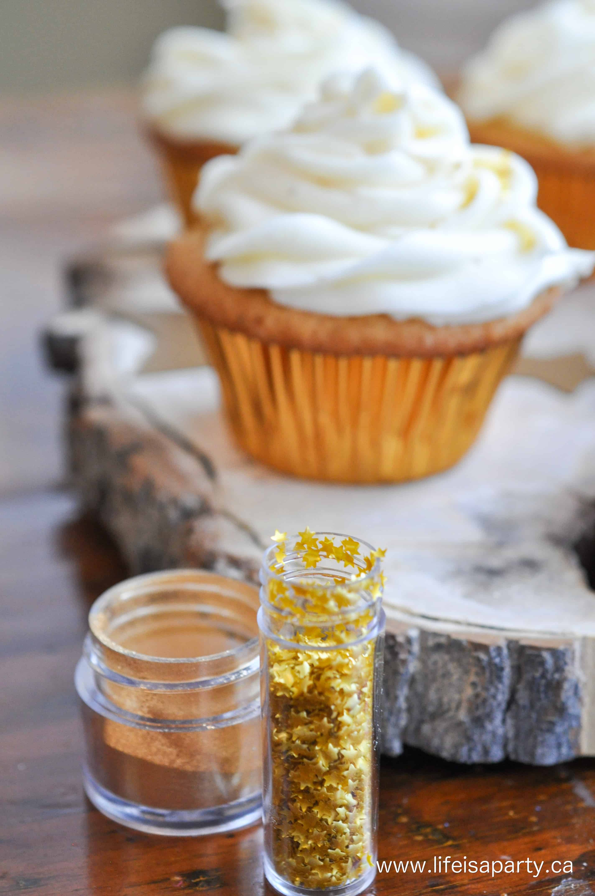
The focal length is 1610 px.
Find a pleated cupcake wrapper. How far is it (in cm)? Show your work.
Pixel: (352, 407)
Endpoints: (223, 399), (484, 415)
Size in the image = √((484 - 223)² + (415 - 399)²) = 261 px
Physical size ≈ 5.3 cm
Depth = focal length · physical size / size in the image = 1610 · 5.3 / 261 = 32.7 cm
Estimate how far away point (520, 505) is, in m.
0.321
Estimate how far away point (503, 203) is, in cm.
31.0
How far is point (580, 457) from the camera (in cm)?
33.8
